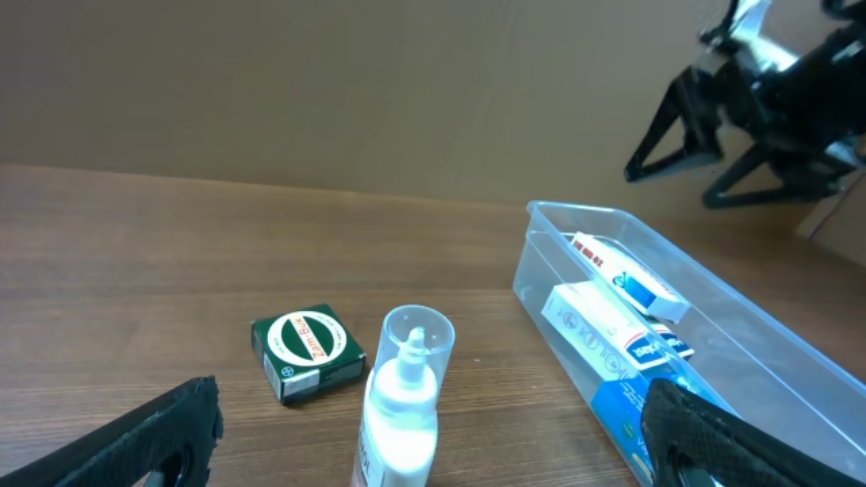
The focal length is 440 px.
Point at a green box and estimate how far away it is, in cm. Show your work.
Location: (311, 356)
Opposite edges: (262, 365), (347, 334)
Apparent size = sqrt((347 - 262)^2 + (365 - 334)^2) = 90 px
Physical size ≈ 6.3 cm
Distance from the camera = focal length * physical size / apparent size = 440 * 6.3 / 90 = 30.8 cm
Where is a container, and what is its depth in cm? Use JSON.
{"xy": [771, 379], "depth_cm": 31.7}
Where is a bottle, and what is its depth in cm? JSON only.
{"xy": [398, 434], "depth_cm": 17.9}
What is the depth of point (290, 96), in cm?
53.4
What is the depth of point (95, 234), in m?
0.416
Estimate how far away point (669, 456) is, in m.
0.085
